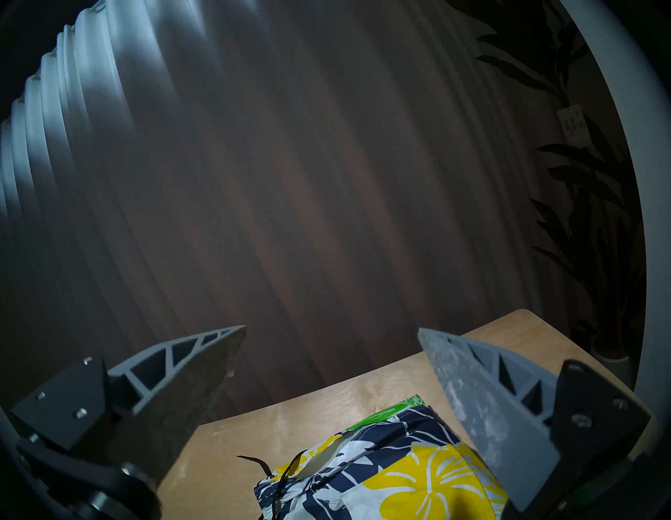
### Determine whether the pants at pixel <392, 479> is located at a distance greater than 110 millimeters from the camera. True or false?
True.

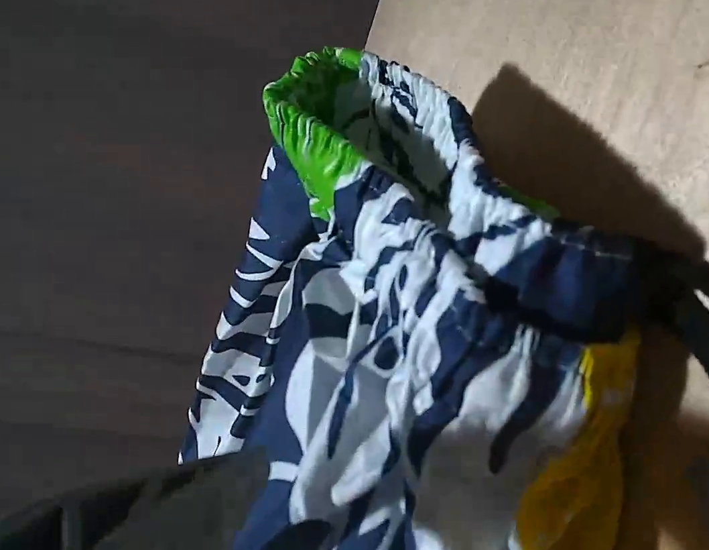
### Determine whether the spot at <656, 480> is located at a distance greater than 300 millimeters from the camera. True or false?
False.

